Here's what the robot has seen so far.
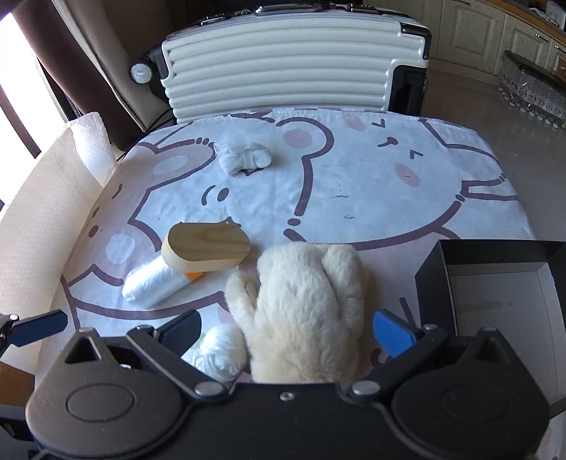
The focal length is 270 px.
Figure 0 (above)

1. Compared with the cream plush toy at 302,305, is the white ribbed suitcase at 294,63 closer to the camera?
nope
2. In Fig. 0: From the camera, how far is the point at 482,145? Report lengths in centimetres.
Somewhere near 37.0 cm.
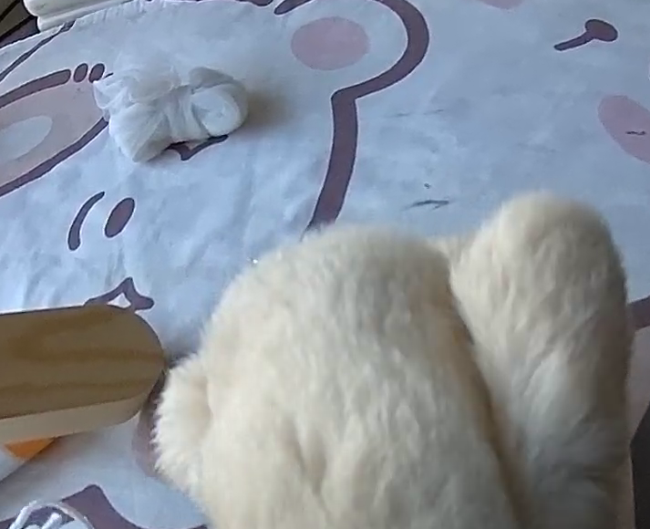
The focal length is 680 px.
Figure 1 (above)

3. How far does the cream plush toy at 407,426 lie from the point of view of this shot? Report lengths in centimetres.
I'd say 8.9 cm.
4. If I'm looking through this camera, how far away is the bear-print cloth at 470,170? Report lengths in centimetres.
The depth is 29.6 cm.
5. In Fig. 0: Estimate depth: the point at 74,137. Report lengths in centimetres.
Depth: 34.6 cm.
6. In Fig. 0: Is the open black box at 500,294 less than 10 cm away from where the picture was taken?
nope
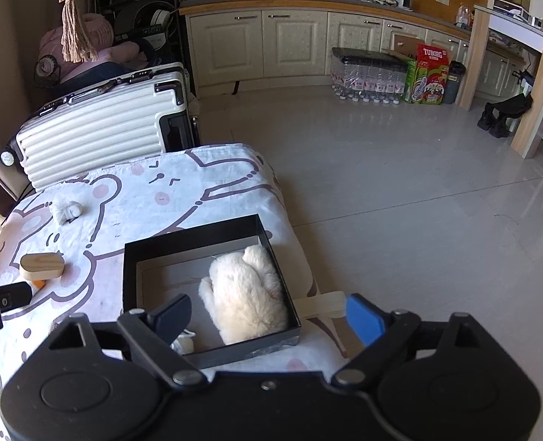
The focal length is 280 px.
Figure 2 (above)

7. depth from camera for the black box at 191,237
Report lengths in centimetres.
It's roughly 38.4 cm from the lens.
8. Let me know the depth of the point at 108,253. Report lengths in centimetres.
That's 42.5 cm.
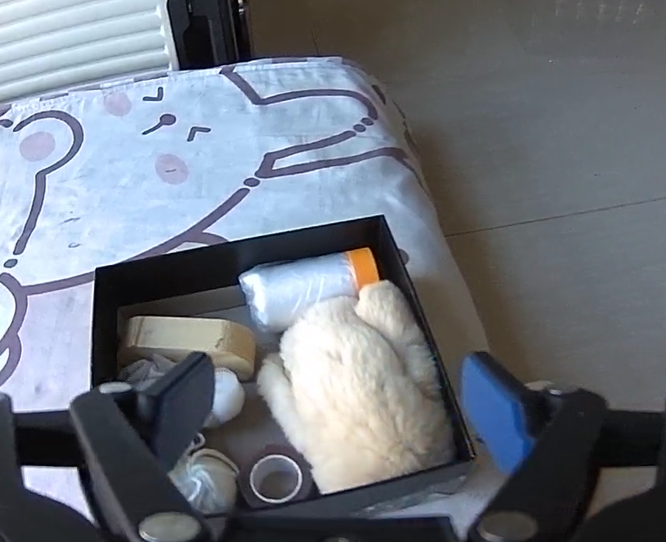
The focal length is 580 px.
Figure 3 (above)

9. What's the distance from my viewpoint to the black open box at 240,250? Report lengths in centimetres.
37.7 cm from the camera.
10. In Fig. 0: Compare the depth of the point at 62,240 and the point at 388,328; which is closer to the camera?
The point at 388,328 sits closer.
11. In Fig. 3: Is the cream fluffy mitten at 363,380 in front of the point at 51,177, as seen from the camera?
yep
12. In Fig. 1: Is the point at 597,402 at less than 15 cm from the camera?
yep
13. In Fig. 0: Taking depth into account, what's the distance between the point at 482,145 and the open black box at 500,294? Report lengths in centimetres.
Straight line: 29.7 cm.
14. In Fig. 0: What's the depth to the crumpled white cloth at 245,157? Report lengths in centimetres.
Estimated at 35.6 cm.
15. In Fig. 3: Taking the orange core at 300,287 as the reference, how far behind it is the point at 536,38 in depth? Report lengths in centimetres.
Depth difference is 61.1 cm.
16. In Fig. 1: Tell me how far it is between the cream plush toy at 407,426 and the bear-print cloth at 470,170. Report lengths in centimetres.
~22.3 cm
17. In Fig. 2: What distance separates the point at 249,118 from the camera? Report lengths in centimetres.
Its depth is about 114.9 cm.
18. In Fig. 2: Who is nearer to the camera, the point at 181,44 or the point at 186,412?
The point at 186,412 sits closer.
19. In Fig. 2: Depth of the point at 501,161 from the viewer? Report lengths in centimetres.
Around 98.9 cm.
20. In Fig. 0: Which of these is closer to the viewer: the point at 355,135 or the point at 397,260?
The point at 397,260.
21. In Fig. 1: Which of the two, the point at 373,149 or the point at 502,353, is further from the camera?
Looks like the point at 373,149.
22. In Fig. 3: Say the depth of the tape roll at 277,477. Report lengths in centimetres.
32.1 cm or so.
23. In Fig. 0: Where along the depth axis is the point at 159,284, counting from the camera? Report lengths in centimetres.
Maybe 25.2 cm.
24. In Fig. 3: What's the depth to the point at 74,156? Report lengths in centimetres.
Roughly 54.1 cm.
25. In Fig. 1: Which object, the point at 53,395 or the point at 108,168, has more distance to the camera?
The more distant is the point at 108,168.
